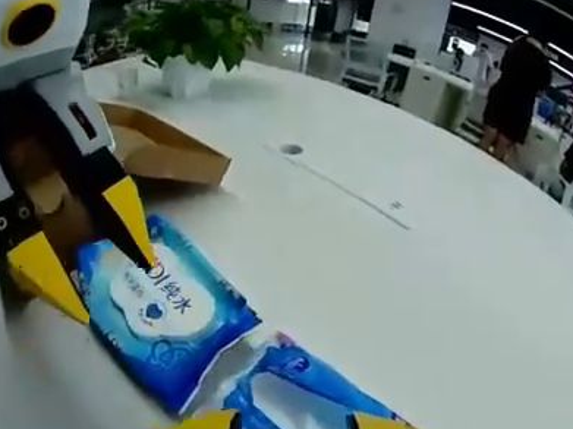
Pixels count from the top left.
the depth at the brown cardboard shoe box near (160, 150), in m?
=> 0.306 m.
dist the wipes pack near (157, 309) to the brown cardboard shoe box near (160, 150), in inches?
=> 6.6 in.
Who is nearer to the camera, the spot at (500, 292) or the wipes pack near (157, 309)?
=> The wipes pack near (157, 309).
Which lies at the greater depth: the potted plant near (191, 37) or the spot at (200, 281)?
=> The potted plant near (191, 37).
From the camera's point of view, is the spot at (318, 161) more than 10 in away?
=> Yes.
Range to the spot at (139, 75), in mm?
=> 1076 mm.
